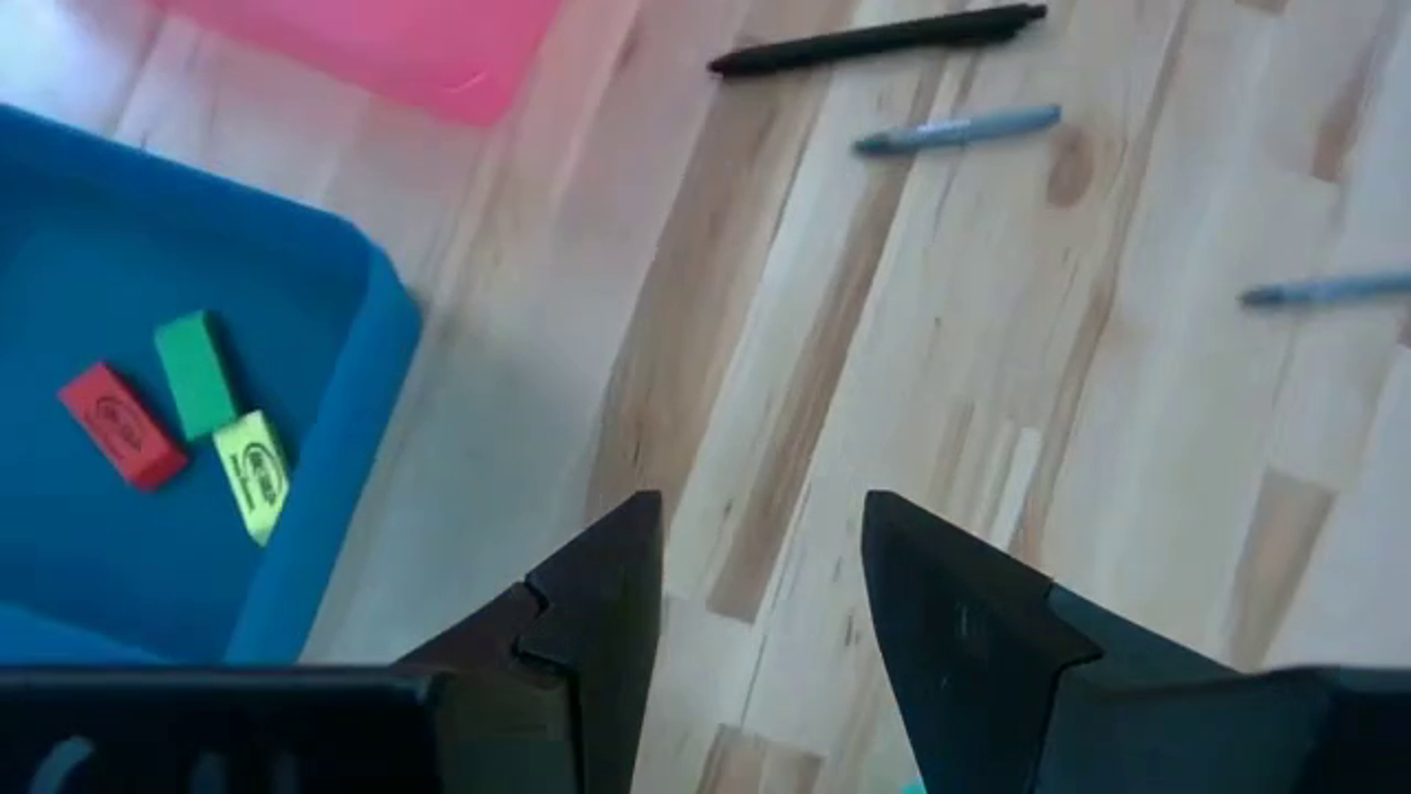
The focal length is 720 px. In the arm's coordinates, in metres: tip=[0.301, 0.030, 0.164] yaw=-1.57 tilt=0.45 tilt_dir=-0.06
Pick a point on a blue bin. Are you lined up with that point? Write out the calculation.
Blue bin: at (133, 263)
Where the gripper would land: (723, 496)
Offset right in the picture ≈ -0.237 m
Offset up in the picture ≈ 0.092 m
Picture right, in the arm's axes = (cos(yaw), sin(yaw)) = (cos(-1.57), sin(-1.57)) = (0.001, -1.000)
Picture up, in the arm's axes = (-sin(yaw), cos(yaw)) = (1.000, 0.001)
Move = offset right × picture right + offset up × picture up = -0.237 × (0.001, -1.000) + 0.092 × (1.000, 0.001) = (0.092, 0.237) m
New position = tip + move = (0.301, 0.030) + (0.092, 0.237) = (0.393, 0.267) m
Length of the move = √(0.092² + 0.237²) = 0.254 m
Lined up (within 0.02 m)? 0.254 ≥ 0.02, so no
